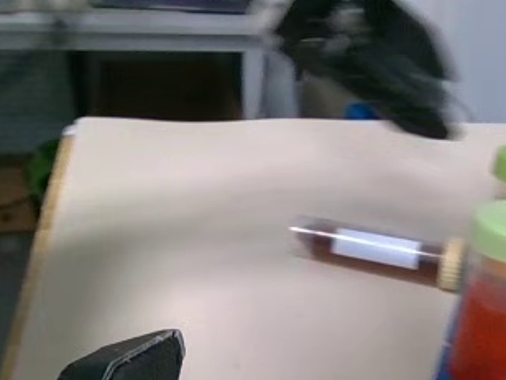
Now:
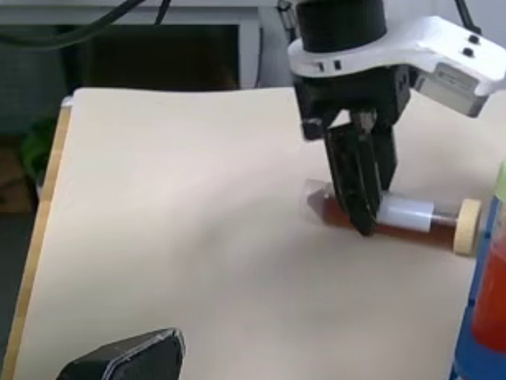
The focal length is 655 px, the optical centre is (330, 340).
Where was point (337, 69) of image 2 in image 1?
moved
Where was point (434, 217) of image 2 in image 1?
[421, 254]
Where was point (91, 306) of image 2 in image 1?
[85, 335]
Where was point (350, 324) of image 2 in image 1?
[337, 357]
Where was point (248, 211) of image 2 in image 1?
[243, 242]
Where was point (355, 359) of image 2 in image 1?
out of view
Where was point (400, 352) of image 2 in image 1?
out of view
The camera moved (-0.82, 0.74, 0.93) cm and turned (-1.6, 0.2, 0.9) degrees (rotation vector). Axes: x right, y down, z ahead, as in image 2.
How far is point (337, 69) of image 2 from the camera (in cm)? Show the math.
Match in image 1: it moved, so can't triangulate
Depth ≈ 34.1 cm
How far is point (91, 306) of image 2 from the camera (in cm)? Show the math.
Match in image 1: (85, 335)
Lens distortion: small
Corrected for the turn = (85, 335) rotated by (1.6, -0.2, -0.9) degrees = (82, 321)
Disparity in y = 321 - 306 = 15 px
Pixels from centre = 321 - 340 = -19 px
Depth = (focal length * move down - pixels from centre * move ahead) / disparity = (655 * 0.74 - (-19) * 0.93) / 15 = (484.7 - (-17.67)) / 15 = 502.37 / 15 = 33.5 cm
